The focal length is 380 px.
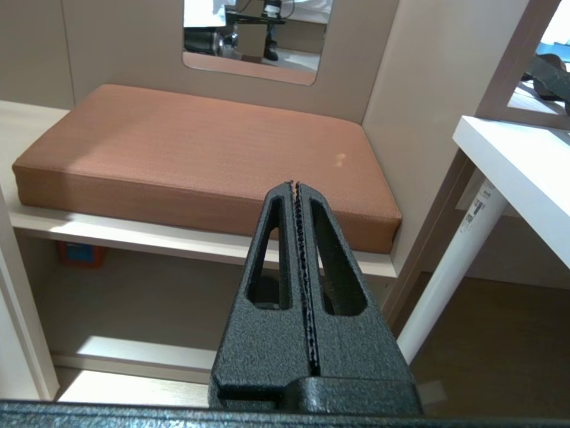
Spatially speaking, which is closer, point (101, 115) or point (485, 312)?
point (101, 115)

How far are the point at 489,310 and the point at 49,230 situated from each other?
1233mm

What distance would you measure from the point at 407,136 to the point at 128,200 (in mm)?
523

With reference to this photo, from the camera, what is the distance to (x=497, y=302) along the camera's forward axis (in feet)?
4.152

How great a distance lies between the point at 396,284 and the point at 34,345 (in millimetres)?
673

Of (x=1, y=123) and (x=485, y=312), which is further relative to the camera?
(x=485, y=312)

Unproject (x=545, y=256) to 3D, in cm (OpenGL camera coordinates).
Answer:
(84.6, -13.9, -131.0)

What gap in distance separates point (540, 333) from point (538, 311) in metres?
0.090

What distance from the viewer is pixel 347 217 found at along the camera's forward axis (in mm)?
691

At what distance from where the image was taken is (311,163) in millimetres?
789

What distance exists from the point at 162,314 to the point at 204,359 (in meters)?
0.161

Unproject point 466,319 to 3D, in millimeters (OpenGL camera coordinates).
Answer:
(541, -317, -1192)

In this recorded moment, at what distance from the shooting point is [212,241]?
67.9 centimetres

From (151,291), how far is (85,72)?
58.7 cm

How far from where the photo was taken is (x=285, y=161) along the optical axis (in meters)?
0.772

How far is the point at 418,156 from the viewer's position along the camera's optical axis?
67.6cm

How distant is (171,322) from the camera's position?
928 mm

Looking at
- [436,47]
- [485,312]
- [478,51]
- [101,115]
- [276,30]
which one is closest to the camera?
[478,51]

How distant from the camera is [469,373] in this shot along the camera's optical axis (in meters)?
1.063

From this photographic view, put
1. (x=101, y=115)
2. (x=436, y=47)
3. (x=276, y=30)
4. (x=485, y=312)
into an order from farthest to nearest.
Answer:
(x=485, y=312)
(x=276, y=30)
(x=101, y=115)
(x=436, y=47)

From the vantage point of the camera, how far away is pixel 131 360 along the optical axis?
33.01 inches

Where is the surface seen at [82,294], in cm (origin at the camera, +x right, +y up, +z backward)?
(-51.2, -20.3, -92.8)

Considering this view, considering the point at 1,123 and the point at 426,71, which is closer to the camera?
the point at 426,71
